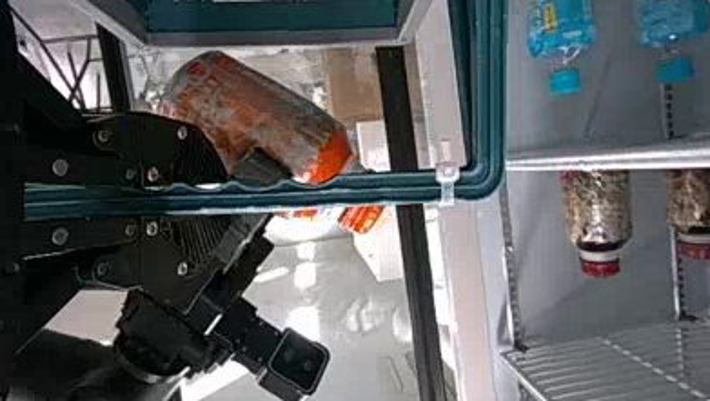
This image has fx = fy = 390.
I'd like the distance from the camera to the spot at column 424, row 251. Tell me briefly.

In this image, the depth of the spot at column 424, row 251 is roughly 574mm.

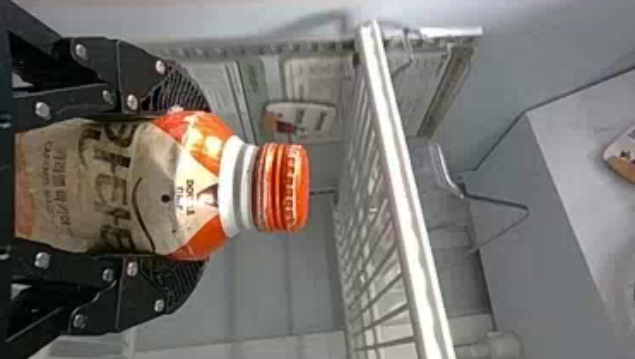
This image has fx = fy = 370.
I'd like the distance from the camera to the bottle @ column 279, row 187. Tell me briefly.

In this image, the depth of the bottle @ column 279, row 187 is roughly 139mm.

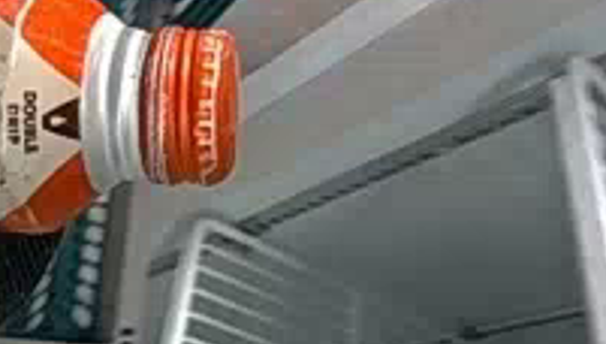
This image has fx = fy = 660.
I'd like the distance from the camera to the spot at column 559, row 206. Tell me briefly.

In this image, the depth of the spot at column 559, row 206 is roughly 458mm.

